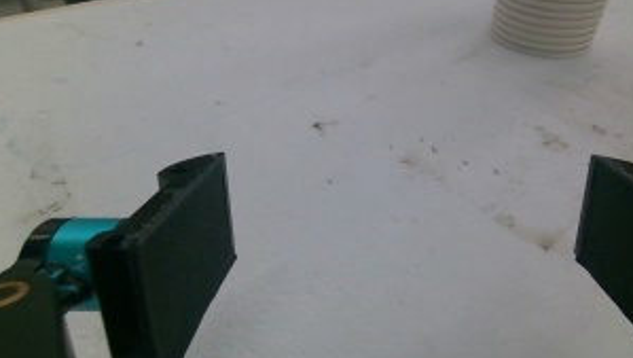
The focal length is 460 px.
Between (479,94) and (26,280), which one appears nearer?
(26,280)

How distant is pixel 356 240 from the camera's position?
0.562 feet

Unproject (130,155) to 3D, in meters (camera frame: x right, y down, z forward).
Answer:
(-0.083, -0.011, 0.216)

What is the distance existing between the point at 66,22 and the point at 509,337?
35.5 cm

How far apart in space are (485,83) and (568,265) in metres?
0.144

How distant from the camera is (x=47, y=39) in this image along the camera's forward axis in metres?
0.321

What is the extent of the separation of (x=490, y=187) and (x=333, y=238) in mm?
74

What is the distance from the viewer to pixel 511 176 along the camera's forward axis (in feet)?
0.653

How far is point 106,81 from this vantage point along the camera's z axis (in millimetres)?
275

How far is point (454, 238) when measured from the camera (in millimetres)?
170

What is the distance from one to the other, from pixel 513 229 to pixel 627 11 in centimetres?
32.6

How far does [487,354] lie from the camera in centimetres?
13.2

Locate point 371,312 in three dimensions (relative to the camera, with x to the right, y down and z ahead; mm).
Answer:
(18, 43, 146)

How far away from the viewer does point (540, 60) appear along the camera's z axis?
29.6 centimetres

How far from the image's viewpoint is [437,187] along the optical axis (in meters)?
0.194

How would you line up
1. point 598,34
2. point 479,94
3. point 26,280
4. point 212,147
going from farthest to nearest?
point 598,34
point 479,94
point 212,147
point 26,280

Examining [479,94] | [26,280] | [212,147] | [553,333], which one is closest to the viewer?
[26,280]

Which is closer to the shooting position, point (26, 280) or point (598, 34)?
point (26, 280)

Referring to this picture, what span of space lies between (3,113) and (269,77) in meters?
0.136

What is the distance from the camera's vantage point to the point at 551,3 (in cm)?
27.3

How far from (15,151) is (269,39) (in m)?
0.168

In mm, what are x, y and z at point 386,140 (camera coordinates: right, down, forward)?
(35, -19, 223)
